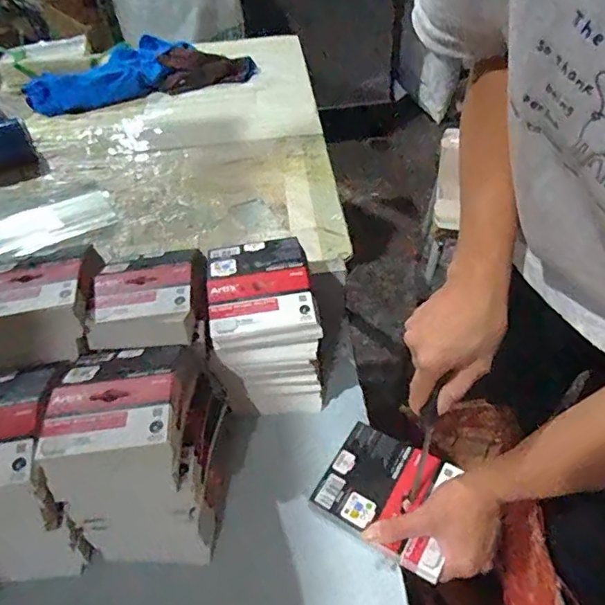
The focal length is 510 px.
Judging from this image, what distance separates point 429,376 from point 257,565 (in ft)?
0.77

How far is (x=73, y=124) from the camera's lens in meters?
0.92

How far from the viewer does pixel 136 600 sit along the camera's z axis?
44.2 centimetres

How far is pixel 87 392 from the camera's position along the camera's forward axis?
422mm

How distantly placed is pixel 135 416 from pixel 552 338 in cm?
53.4

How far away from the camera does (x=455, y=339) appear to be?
39.3 centimetres

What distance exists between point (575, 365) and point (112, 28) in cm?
237.6

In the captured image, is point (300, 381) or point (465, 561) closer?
point (465, 561)

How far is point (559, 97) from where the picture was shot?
24.8 cm

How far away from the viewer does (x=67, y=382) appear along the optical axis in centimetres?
43.7

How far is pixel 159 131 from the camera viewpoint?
0.88 m

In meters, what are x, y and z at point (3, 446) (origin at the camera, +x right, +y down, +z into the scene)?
(-0.233, 0.112, 0.400)

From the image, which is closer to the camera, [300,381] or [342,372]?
[300,381]

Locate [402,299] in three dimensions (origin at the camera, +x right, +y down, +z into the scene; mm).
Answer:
(276, -9, 1418)

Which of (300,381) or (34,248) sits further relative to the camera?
(34,248)

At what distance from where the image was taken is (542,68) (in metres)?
0.25

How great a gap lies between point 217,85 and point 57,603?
2.869 feet

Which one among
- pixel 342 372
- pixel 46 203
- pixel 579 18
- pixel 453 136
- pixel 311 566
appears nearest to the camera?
pixel 579 18

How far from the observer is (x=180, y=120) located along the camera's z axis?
2.978ft

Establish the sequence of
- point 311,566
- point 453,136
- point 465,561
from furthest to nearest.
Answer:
point 453,136 → point 311,566 → point 465,561

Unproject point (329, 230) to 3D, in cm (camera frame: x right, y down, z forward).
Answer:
(3.5, -9.5, 67.7)

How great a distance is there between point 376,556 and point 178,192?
0.55 metres

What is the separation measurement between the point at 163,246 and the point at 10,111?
0.55m
